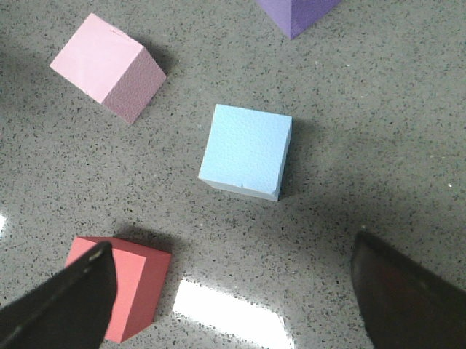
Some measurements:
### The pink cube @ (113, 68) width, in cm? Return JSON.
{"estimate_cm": 5.8}

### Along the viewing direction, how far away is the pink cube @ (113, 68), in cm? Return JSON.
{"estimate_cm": 29.7}

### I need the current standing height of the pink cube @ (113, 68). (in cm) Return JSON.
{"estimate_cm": 6.1}

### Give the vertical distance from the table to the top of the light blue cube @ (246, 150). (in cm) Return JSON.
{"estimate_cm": 6.4}

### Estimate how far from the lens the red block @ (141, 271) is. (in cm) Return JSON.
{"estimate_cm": 26.1}

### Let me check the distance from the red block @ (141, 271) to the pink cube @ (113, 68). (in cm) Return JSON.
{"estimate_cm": 16.4}

